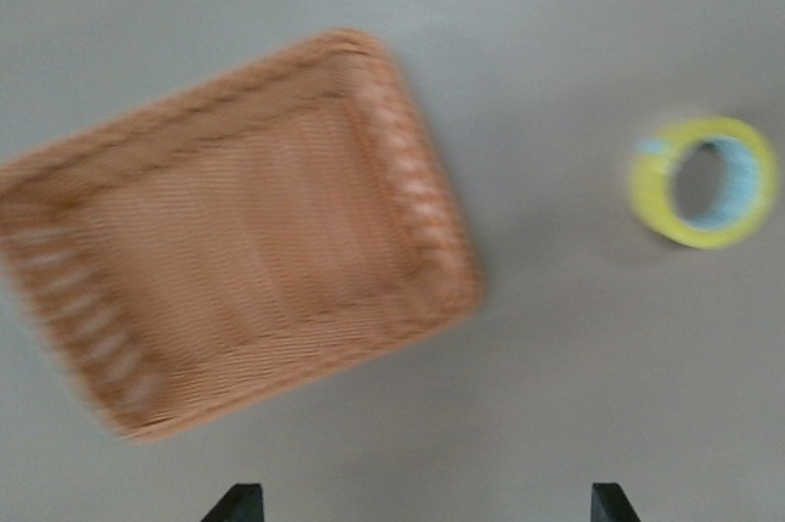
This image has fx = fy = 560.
The tape at pixel (744, 200), relative to the gripper: left side or right side?
A. left B. right
=> B.
in gripper frame, up/down to the tape at pixel (744, 200)?
A. down by 0.109 metres B. up by 0.109 metres
=> B.
Tell me how much farther the gripper must advance to line up with the tape at pixel (744, 200).
A. 0.226 metres B. 0.342 metres C. 0.517 metres D. 0.782 metres
=> B.
